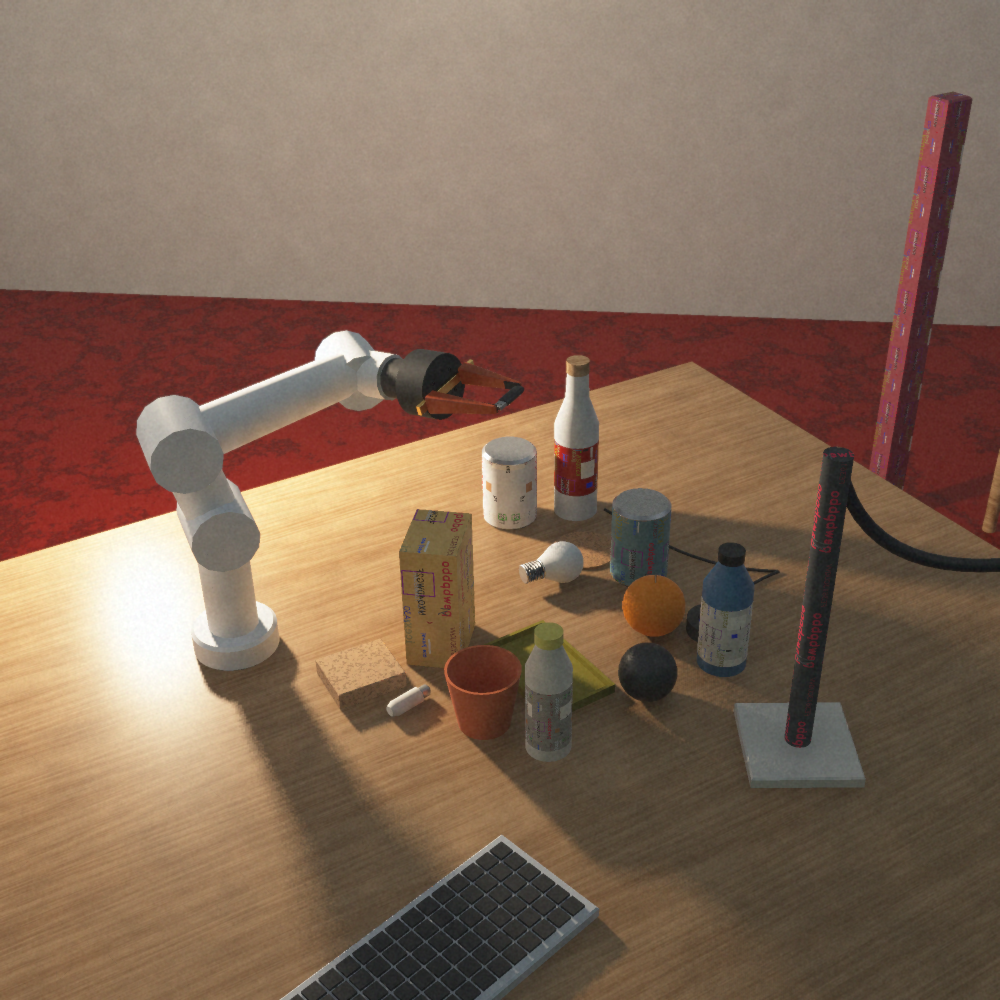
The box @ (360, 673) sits 1.47 metres from the camera.
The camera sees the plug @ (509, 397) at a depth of 1.53 metres.
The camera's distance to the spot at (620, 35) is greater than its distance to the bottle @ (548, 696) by 2.11 metres.
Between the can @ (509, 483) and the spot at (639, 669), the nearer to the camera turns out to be the spot at (639, 669).
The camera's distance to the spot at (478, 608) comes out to 1.61 metres.
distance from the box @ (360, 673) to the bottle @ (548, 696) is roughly 0.25 metres
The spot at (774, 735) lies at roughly 1.38 metres from the camera.
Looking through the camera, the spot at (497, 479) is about 1.71 metres away.
